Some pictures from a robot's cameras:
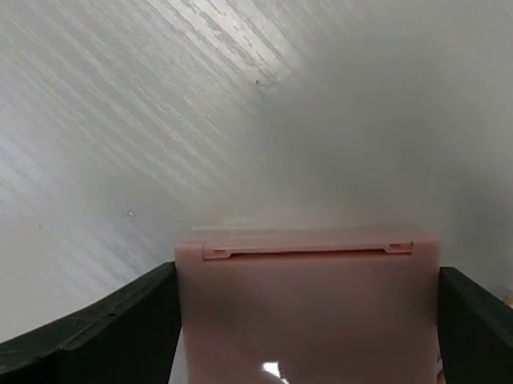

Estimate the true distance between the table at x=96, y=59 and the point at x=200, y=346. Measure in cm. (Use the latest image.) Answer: 8.5 cm.
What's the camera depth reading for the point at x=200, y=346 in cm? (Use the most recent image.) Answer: 14.8 cm.
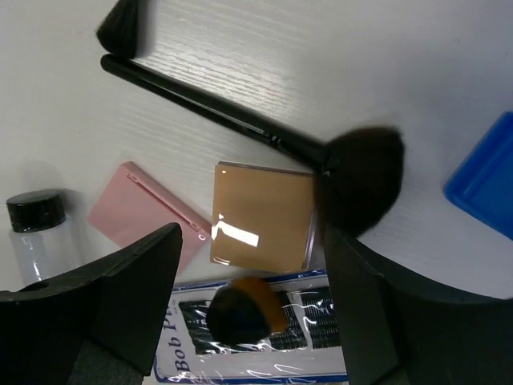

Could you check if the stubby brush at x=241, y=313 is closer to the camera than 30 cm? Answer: Yes.
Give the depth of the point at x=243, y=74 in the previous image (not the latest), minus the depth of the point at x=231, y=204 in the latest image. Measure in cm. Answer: -5.4 cm.
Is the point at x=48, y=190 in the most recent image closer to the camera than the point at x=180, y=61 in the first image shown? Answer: No.
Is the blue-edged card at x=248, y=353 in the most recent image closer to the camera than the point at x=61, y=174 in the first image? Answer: No.
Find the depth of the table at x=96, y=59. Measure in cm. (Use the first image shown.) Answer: 14.7 cm.
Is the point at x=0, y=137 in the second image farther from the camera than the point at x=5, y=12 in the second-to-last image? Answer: Yes.
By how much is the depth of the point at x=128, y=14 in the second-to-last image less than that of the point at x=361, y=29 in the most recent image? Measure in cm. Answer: 2.3 cm.
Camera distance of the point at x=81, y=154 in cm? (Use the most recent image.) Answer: 20.9 cm.
